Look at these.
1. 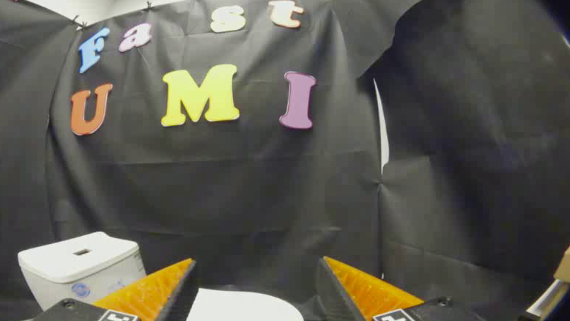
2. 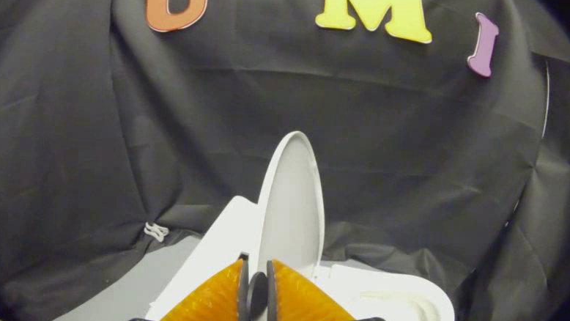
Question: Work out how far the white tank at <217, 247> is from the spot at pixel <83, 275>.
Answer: 93.6 cm

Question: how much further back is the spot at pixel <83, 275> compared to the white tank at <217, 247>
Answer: 26.8 cm

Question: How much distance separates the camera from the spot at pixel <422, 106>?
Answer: 72.5 cm

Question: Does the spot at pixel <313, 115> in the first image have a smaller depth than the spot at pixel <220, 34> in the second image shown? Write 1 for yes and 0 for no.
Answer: 0

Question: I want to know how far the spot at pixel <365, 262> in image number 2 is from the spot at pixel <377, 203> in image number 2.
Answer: 39.9 cm

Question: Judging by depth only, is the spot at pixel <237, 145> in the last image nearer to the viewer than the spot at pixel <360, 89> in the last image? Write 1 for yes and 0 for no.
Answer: 0

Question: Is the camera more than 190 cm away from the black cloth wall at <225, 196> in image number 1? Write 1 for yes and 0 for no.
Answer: 0

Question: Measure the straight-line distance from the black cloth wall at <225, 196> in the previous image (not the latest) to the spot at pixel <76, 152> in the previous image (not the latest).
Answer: 99.0 cm

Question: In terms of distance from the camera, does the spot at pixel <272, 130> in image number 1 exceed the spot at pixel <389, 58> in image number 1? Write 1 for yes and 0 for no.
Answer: 1

